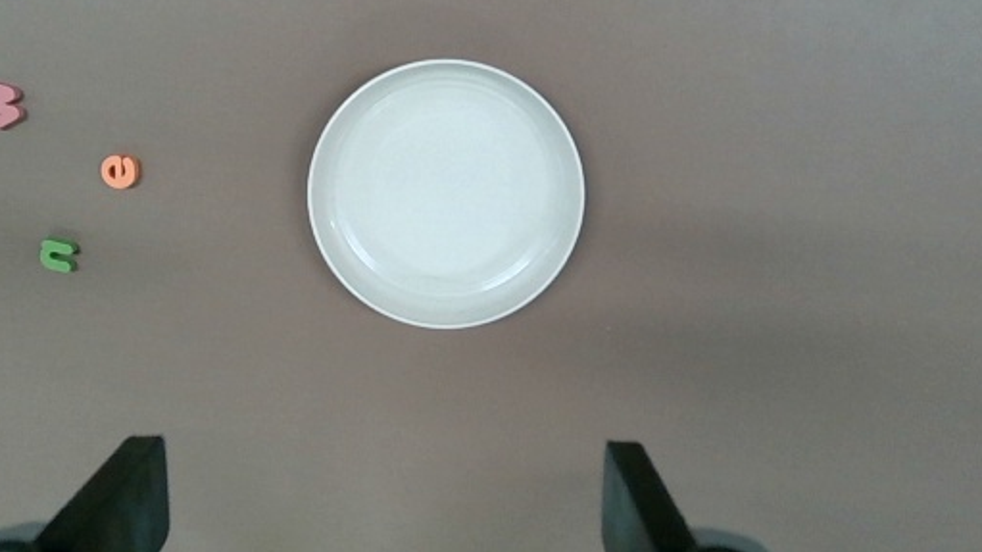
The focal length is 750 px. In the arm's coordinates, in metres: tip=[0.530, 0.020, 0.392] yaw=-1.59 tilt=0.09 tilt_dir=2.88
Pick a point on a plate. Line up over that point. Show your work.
Plate: at (446, 183)
Going straight down, the gripper lands at: (431, 163)
Offset right in the picture ≈ 0.011 m
Offset up in the picture ≈ -0.016 m
Picture right, in the arm's axes = (cos(yaw), sin(yaw)) = (cos(-1.59), sin(-1.59)) = (-0.019, -1.000)
Picture up, in the arm's axes = (-sin(yaw), cos(yaw)) = (1.000, -0.019)
Move = offset right · picture right + offset up · picture up = 0.011 · (-0.019, -1.000) + (-0.016) · (1.000, -0.019) = (-0.016, -0.011) m
Goal = tip + move = (0.530, 0.020) + (-0.016, -0.011) = (0.514, 0.009) m
Length of the move = √((-0.016)² + (-0.011)²) = 0.019 m
Lined up already (within 0.02 m)? 0.019 < 0.02, so yes
